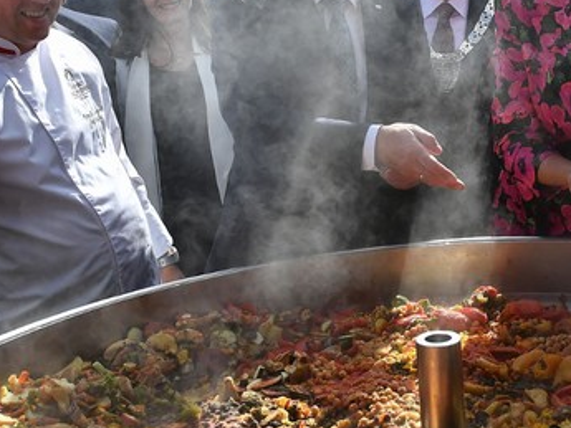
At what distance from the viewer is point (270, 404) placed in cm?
226

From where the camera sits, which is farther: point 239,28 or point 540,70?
point 239,28

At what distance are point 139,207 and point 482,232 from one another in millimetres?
1500

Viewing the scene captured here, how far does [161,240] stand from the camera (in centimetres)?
326

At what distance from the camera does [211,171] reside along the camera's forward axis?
4362mm

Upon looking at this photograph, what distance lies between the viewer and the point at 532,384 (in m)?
2.22

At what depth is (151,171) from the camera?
14.3 feet

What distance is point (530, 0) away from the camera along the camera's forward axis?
260 centimetres

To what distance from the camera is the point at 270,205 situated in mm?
3334

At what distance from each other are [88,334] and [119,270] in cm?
42

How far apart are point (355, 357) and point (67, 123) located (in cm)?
126

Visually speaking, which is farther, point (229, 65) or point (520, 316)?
point (229, 65)

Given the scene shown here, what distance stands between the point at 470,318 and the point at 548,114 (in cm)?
72

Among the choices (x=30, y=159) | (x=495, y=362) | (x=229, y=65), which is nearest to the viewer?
(x=495, y=362)

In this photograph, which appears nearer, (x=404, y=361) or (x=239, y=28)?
(x=404, y=361)

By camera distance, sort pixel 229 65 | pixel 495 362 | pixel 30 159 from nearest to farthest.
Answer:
pixel 495 362, pixel 30 159, pixel 229 65

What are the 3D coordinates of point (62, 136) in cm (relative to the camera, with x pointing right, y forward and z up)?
(-73, 284, 26)

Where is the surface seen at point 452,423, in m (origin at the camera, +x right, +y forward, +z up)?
(0.37, 1.79, -0.47)

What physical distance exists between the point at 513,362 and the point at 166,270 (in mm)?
1551

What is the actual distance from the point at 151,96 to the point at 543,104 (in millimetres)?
2370

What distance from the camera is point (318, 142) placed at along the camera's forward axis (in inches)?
117

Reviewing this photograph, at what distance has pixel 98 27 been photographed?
460cm

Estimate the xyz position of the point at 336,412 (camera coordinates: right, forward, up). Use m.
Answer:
(0.14, 2.23, -0.54)
